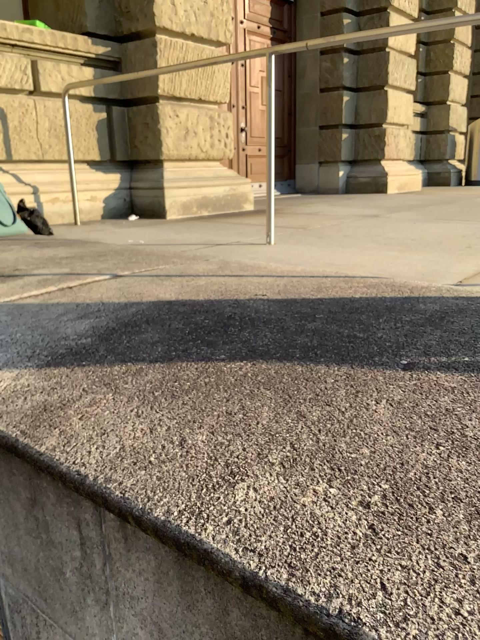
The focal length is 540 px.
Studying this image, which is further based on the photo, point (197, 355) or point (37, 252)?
point (37, 252)

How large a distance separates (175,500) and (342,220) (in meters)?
3.26

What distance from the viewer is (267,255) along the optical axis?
247 centimetres

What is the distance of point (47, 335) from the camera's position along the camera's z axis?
1.27m

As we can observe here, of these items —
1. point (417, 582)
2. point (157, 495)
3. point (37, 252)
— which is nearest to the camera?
point (417, 582)

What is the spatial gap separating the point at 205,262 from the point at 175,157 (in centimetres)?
276

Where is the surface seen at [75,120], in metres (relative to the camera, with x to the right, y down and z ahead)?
(-1.32, -1.56, 4.32)

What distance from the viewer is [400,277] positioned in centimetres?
201

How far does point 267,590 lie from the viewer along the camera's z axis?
55 cm

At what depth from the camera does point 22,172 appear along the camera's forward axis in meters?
3.99

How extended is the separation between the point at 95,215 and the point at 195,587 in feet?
13.2

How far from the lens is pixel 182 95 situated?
4645 millimetres

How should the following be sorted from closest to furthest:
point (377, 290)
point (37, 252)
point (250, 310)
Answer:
point (250, 310)
point (377, 290)
point (37, 252)

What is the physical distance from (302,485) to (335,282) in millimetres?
1235

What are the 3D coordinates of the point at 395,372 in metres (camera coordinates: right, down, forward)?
(0.29, 0.11, 0.98)

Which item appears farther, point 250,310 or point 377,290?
point 377,290

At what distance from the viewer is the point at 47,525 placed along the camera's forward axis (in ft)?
3.62

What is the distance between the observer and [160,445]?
2.55 ft

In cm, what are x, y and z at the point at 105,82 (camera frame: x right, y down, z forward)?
(-113, -194, 451)

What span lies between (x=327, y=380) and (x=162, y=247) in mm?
1864

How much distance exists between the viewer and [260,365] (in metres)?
1.04

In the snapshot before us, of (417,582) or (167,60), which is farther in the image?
(167,60)

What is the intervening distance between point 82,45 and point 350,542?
461cm
